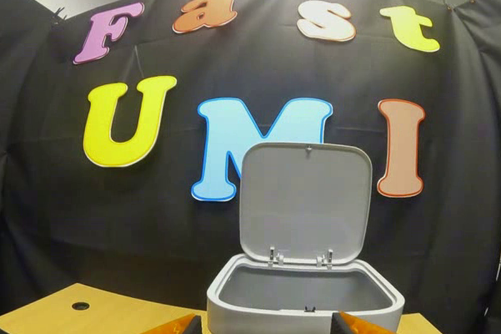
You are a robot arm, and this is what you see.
Input: how wide would u say the lid @ column 307, row 181 is
Output: 19.0 cm
Input: depth from camera for the lid @ column 307, row 181
Output: 37.2 cm
Input: Find the real distance, not the image one, between the lid @ column 307, row 181 and the grey plastic bin @ column 299, row 273.
Output: 16.0 cm
